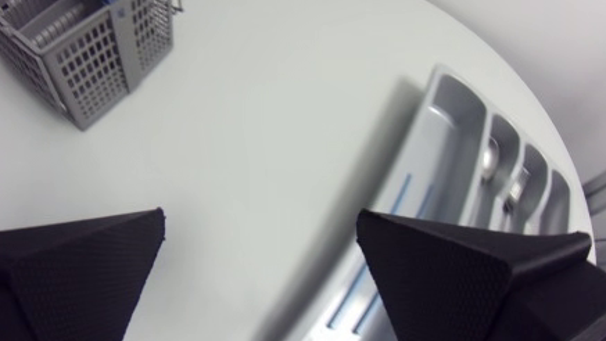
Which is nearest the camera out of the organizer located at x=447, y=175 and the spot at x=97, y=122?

Of the organizer located at x=447, y=175 and the spot at x=97, y=122, the camera is closer to the spot at x=97, y=122.

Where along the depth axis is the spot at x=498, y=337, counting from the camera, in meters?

The range from the camera to the spot at x=498, y=337 is 0.044 meters.

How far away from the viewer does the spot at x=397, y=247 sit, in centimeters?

The distance between the lens and the spot at x=397, y=247 is 8.4 centimeters.

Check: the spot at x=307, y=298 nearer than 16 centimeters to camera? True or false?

false

